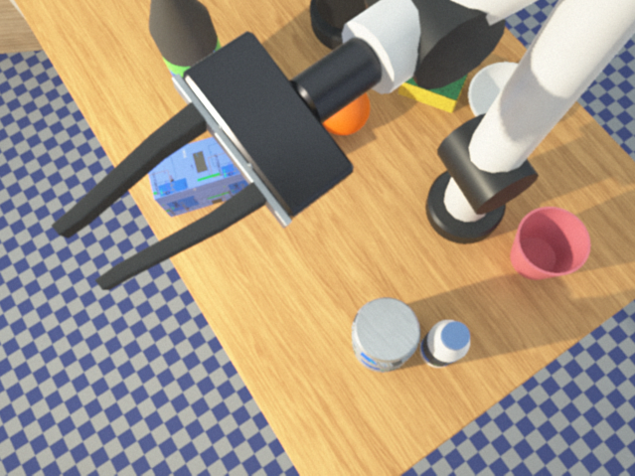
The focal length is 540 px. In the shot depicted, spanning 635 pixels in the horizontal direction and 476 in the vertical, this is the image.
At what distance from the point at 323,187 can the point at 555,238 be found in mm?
455

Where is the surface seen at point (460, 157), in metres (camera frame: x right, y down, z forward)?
(0.161, -0.091, 0.600)

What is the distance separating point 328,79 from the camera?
39.3 cm

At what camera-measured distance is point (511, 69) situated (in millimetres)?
797

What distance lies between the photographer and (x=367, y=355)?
1.946ft

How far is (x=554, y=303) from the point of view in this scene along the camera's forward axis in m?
0.71

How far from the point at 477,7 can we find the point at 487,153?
7.94 inches

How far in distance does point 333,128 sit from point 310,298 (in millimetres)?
243

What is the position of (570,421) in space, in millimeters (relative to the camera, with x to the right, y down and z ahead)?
(670, 486, 1398)

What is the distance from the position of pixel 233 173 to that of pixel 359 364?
0.994ft

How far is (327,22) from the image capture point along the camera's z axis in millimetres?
796

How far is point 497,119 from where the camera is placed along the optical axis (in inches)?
20.57

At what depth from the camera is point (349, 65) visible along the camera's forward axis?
397mm

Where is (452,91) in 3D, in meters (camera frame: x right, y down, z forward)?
(0.196, -0.212, 0.774)

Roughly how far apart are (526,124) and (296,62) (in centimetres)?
45.7

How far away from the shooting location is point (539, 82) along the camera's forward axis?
454 millimetres

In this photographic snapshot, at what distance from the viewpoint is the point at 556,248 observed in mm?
720
